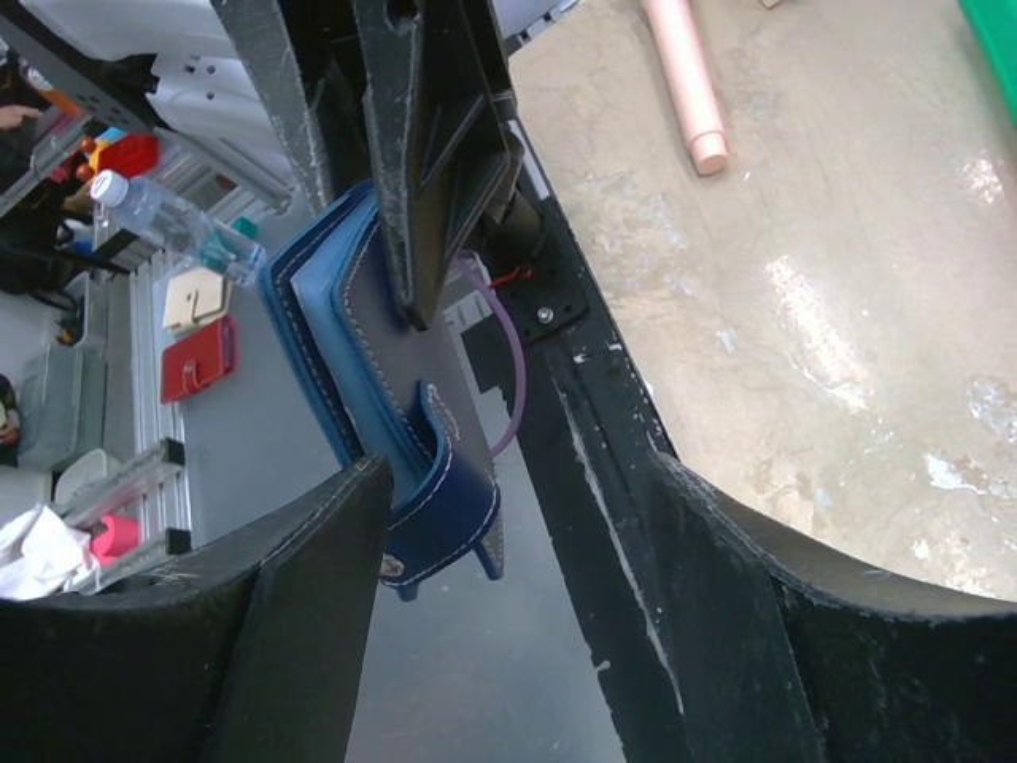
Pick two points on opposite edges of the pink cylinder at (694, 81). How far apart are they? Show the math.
Real size ≈ 3.1 cm
Edges: (671, 89), (709, 77)
Apparent size = sqrt((709 - 671)^2 + (89 - 77)^2) = 40 px
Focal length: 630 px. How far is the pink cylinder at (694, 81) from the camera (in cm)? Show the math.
Distance = focal length * real size / apparent size = 630 * 3.1 / 40 = 48.8 cm
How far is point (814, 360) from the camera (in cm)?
42.6
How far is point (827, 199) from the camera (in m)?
0.453
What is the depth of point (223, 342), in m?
0.711
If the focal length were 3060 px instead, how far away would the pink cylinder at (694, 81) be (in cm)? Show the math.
Distance = focal length * real size / apparent size = 3060 * 3.1 / 40 = 237.2 cm
